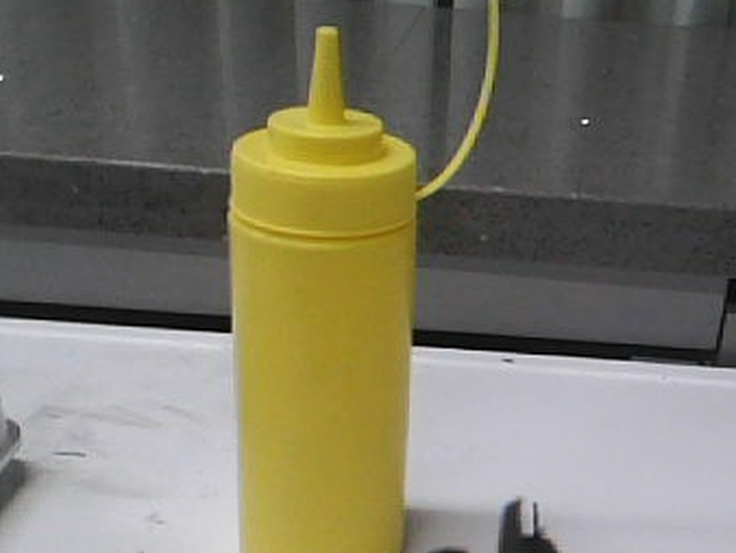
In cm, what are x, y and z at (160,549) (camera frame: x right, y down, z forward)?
(-8.1, 10.7, 42.4)

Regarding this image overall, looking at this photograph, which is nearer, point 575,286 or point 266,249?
point 266,249

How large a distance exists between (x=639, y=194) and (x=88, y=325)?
310mm

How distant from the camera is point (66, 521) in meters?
0.443

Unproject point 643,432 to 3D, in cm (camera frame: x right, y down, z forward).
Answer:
(13.5, 7.6, 51.2)

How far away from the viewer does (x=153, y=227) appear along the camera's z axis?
0.584 m

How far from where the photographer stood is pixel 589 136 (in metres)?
0.669

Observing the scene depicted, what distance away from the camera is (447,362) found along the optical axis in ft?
1.896

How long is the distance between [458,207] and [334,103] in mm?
240

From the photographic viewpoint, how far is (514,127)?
684mm

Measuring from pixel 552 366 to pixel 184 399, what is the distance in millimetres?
194

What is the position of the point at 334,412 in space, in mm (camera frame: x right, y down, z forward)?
(-11, 44, 344)

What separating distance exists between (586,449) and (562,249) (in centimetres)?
11.5

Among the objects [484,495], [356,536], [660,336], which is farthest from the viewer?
[660,336]

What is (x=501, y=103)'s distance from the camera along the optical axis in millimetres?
741

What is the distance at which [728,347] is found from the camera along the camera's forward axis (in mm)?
583

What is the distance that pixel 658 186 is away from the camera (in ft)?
1.889

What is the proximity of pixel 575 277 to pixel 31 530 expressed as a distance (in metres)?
0.300

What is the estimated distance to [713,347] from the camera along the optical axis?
0.585 meters

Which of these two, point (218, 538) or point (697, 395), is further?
point (697, 395)

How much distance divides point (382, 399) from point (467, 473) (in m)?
0.139

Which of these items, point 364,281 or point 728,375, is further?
point 728,375

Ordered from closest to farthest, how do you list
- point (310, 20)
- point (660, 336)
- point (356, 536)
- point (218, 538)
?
point (356, 536) < point (218, 538) < point (660, 336) < point (310, 20)
